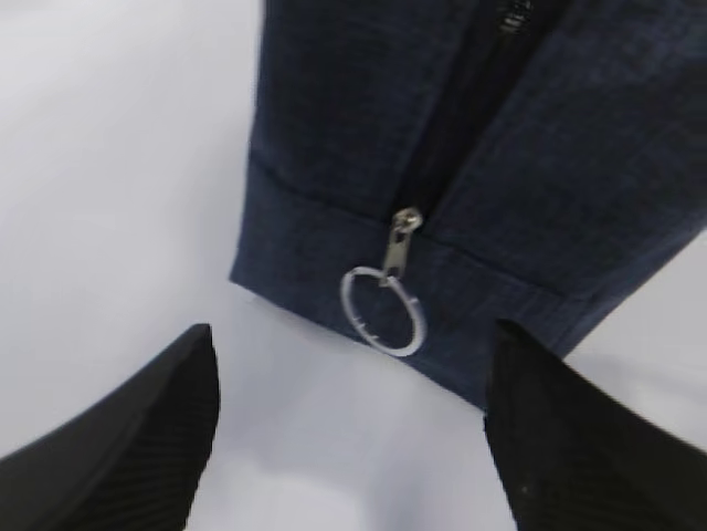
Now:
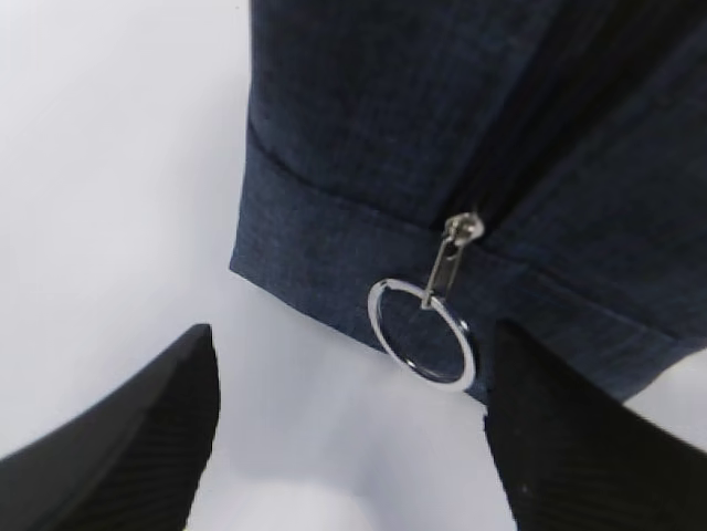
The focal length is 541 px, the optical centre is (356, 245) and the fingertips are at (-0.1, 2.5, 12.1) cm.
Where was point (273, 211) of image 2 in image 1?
[270, 218]
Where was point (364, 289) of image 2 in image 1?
[338, 279]
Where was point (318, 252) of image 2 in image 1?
[303, 250]
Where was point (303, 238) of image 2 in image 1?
[291, 238]
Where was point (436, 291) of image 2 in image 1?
[391, 272]
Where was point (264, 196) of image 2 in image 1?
[263, 206]
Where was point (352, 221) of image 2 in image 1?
[328, 220]
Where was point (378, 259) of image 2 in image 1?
[347, 250]
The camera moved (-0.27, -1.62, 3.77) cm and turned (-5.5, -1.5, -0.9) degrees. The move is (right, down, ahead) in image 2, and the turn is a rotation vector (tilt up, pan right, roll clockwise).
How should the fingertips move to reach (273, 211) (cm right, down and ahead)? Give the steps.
Same point in image 1: (270, 218)
Lens distortion: small
With the camera's turn undone = (270, 218) rotated by (5.5, 1.5, 0.9) degrees = (285, 164)
Disparity in y = 164 - 211 = -47 px
Pixels from centre = 164 - 245 = -81 px
Depth = (focal length * move down - pixels from centre * move ahead) / disparity = (541 * (-1.62) - (-81) * 3.77) / (-47) = (-876.42 - (-305.37)) / (-47) = -571.05 / (-47) = 12.1 cm
Right of the camera = (x - centre x) * depth / focal length = (273 - 356) * 12.1 / 541 = -1.9 cm
Down from the camera = (y - centre y) * depth / focal length = (211 - 245) * 12.1 / 541 = -0.8 cm
From the fingertips = (right, down, depth) - fingertips = (-1.9, -0.8, 12.1) - (-0.1, 2.5, 12.1) = (-1.8, -3.3, 0.0) cm
Between the fingers? no
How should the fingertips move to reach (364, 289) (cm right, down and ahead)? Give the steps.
Same point in image 1: (338, 279)
Lens distortion: small
With the camera's turn undone = (338, 279) rotated by (5.5, 1.5, 0.9) degrees = (352, 227)
Disparity in y = 227 - 289 = -62 px
Pixels from centre = 227 - 245 = -18 px
Depth = (focal length * move down - pixels from centre * move ahead) / disparity = (541 * (-1.62) - (-18) * 3.77) / (-62) = (-876.42 - (-67.86)) / (-62) = -808.56 / (-62) = 13.0 cm
Right of the camera = (x - centre x) * depth / focal length = (364 - 356) * 13.0 / 541 = 0.2 cm
Down from the camera = (y - centre y) * depth / focal length = (289 - 245) * 13.0 / 541 = 1.1 cm
From the fingertips = (right, down, depth) - fingertips = (0.2, 1.1, 13.0) - (-0.1, 2.5, 12.1) = (0.3, -1.4, 0.9) cm
Between the fingers? maybe
